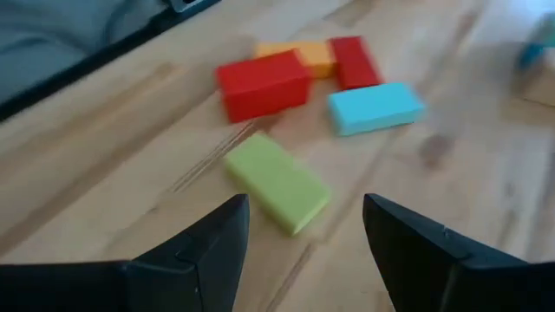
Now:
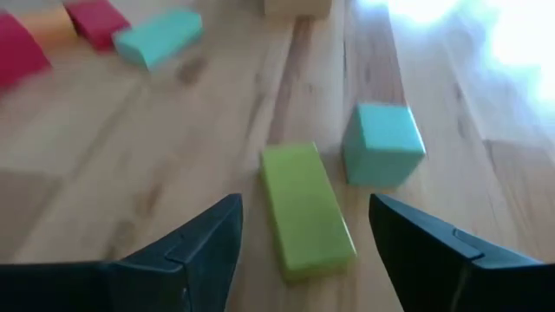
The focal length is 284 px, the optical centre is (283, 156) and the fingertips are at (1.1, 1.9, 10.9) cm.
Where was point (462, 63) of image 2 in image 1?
out of view
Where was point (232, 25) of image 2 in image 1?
[480, 101]
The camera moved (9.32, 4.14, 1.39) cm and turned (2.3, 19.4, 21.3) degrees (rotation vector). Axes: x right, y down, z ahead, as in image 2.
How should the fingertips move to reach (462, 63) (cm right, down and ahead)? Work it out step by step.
In image 1: out of view, so can't triangulate
Depth ≈ 22.8 cm
Right of the camera = (x − centre x) × depth ÷ focal length = (462 − 283) × 22.8 ÷ 284 = 14.4 cm
Down from the camera = (y − centre y) × depth ÷ focal length = (63 − 156) × 22.8 ÷ 284 = -7.5 cm
From the fingertips = (right, down, depth) − fingertips = (14.4, -7.5, 22.8) − (1.1, 1.9, 10.9) = (13.3, -9.4, 11.9) cm
Between the fingers? no
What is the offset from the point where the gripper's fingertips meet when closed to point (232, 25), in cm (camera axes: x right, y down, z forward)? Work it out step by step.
In image 1: (480, 101)
Lens distortion: small
Corrected for the turn = (480, 101) rotated by (-2.3, -19.4, -21.3) degrees = (337, 78)
Disparity in x = 337 − 232 = 105 px
Pixels from centre = 337 − 283 = 54 px
Depth = (focal length × move right − pixels from centre × move ahead) ÷ disparity = (284 × 9.32 − 54 × 1.39) ÷ 105 = (2646.88 − 75.06) ÷ 105 = 2571.82 ÷ 105 = 24.5 cm
Right of the camera = (x − centre x) × depth ÷ focal length = (232 − 283) × 24.5 ÷ 284 = -4.4 cm
Down from the camera = (y − centre y) × depth ÷ focal length = (25 − 156) × 24.5 ÷ 284 = -11.3 cm
From the fingertips = (right, down, depth) − fingertips = (-4.4, -11.3, 24.5) − (1.1, 1.9, 10.9) = (-5.5, -13.2, 13.6) cm
Between the fingers? no
